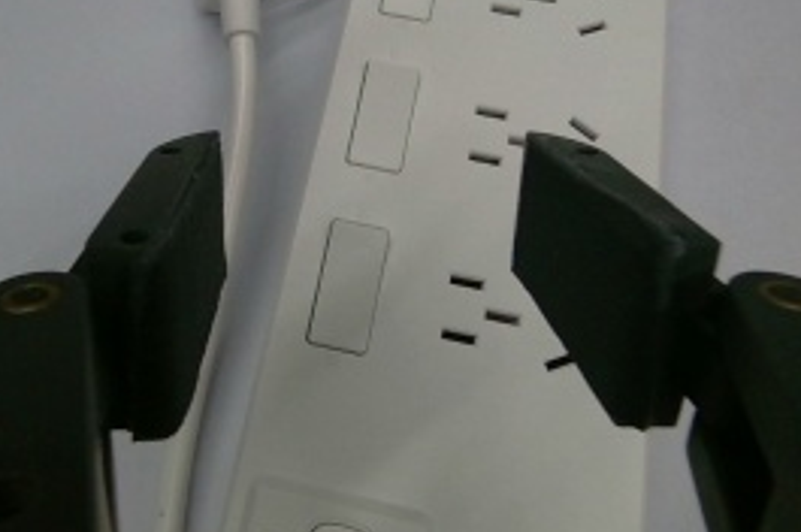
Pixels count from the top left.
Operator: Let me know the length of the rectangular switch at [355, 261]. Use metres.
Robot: Roughly 0.029 m at its longest.
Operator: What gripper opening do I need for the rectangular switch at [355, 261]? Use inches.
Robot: That'd be about 0.5 in.
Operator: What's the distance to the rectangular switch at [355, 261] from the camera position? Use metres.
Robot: Close to 0.149 m.
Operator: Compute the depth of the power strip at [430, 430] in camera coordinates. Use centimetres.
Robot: The power strip at [430, 430] sits about 13.7 cm away.
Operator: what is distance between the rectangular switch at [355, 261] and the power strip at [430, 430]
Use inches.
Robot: Straight line: 1.5 in.
